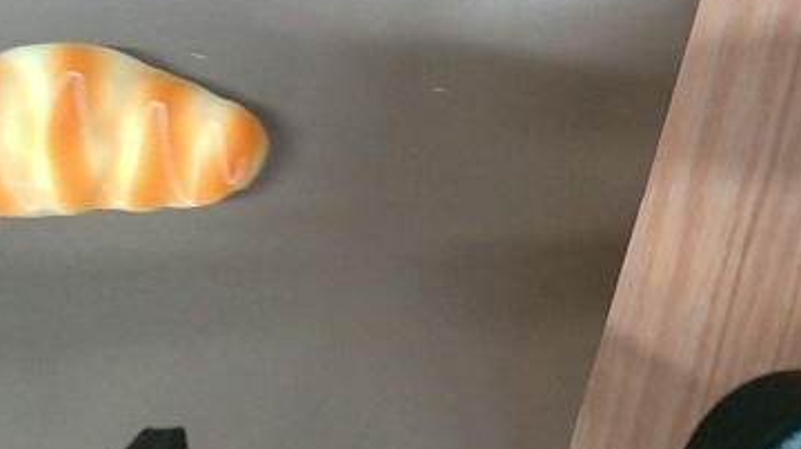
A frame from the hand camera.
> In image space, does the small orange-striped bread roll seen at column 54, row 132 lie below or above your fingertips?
Above.
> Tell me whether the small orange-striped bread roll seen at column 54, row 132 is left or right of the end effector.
Left.
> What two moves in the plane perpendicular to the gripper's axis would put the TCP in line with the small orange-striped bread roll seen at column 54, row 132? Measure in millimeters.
Left: 138 millimeters; up: 27 millimeters.
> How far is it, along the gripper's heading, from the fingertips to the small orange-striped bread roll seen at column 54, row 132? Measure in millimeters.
133 millimeters.
